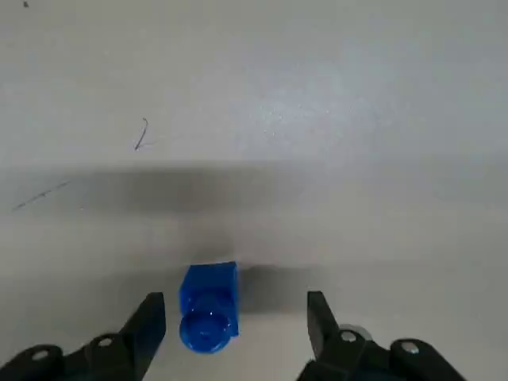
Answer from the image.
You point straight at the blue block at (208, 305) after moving 1.4 centimetres to the left and 0.1 centimetres down.
